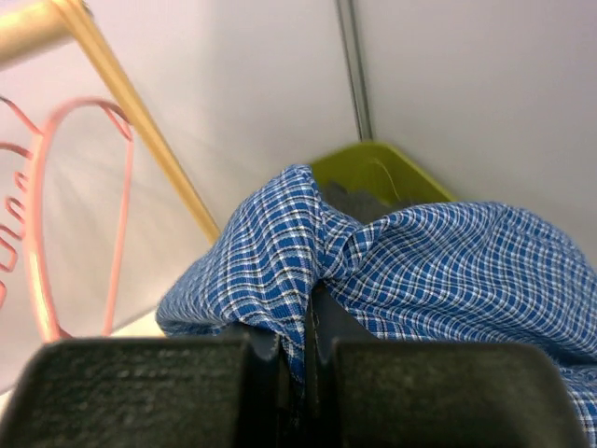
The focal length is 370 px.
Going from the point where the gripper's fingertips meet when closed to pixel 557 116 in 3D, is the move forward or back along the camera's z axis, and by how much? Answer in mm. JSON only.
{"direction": "forward", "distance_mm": 233}

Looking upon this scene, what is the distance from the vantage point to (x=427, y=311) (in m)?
0.14

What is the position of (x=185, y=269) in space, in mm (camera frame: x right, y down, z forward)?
(-247, 87, 771)

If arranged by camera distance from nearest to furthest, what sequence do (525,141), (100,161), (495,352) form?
(495,352) < (525,141) < (100,161)

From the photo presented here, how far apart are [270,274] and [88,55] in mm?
258

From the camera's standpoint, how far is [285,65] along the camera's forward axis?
0.62 m

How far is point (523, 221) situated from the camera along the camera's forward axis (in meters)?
0.16

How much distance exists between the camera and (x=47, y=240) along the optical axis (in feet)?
1.98

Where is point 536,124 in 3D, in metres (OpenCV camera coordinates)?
(0.265, -0.117, 0.408)

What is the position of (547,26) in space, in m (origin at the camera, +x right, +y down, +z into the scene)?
(0.236, -0.194, 0.349)

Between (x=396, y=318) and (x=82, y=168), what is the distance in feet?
1.92

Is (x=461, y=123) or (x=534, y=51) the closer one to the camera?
(x=534, y=51)

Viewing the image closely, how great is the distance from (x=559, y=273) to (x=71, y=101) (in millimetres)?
595

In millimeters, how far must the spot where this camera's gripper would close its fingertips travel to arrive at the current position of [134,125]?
235

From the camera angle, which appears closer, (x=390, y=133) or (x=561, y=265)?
(x=561, y=265)

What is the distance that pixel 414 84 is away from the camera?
56.3 centimetres

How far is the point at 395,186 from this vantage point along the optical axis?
0.74 meters

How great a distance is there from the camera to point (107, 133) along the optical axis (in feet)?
1.82

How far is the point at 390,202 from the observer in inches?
30.59

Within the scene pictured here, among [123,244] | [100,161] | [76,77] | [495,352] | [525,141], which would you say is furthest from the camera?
[123,244]

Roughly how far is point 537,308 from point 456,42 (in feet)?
1.37

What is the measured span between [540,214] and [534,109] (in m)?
0.14

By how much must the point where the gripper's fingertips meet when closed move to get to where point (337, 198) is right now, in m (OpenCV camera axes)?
(0.068, -0.075, 0.543)

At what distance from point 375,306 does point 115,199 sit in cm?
59.5

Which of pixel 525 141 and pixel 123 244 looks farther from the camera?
pixel 123 244

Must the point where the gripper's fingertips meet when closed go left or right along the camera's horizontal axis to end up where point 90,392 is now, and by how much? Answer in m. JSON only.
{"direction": "left", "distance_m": 0.016}

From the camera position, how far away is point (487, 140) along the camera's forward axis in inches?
19.07
